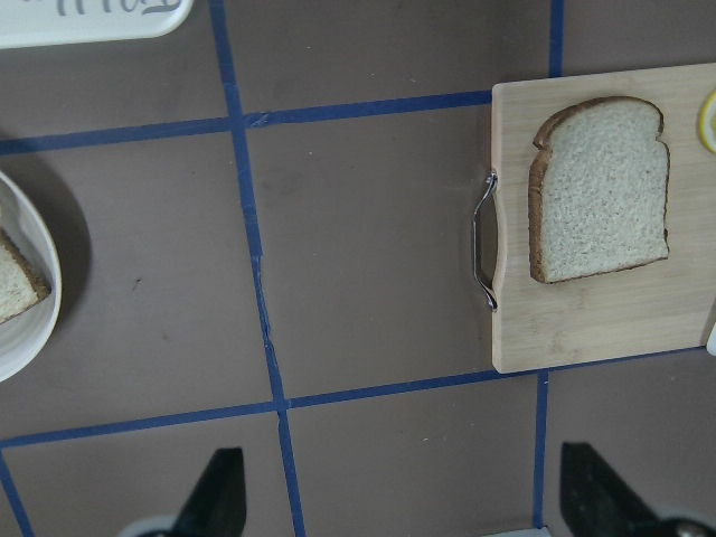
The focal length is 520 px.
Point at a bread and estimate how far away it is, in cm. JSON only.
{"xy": [600, 167], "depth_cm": 38.4}
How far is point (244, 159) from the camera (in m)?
0.383
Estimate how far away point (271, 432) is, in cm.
46.2
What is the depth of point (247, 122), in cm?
37.4
